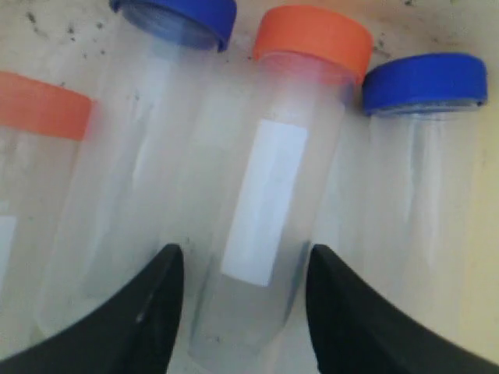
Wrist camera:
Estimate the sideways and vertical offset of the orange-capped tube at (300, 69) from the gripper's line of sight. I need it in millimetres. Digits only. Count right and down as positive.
(16, -61)
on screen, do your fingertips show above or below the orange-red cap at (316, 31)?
below
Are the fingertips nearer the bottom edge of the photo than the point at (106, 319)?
no
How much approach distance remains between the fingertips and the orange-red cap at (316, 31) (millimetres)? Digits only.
6
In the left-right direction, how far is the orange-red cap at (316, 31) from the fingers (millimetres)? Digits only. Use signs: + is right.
18
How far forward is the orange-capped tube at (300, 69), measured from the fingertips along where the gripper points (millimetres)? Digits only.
15
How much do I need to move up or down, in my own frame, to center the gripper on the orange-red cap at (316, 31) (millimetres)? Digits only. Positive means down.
-71
